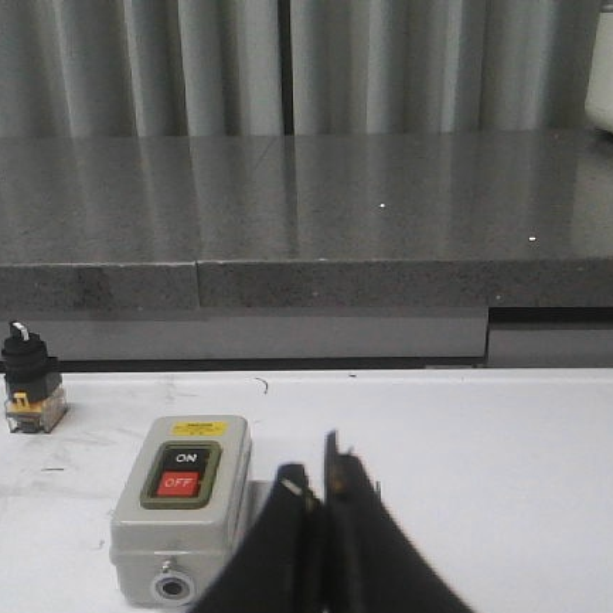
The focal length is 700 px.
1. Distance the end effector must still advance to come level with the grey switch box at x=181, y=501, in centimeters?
It's 17.8 cm.
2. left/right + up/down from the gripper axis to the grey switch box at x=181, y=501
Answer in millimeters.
Move 64 mm to the left and 122 mm down.
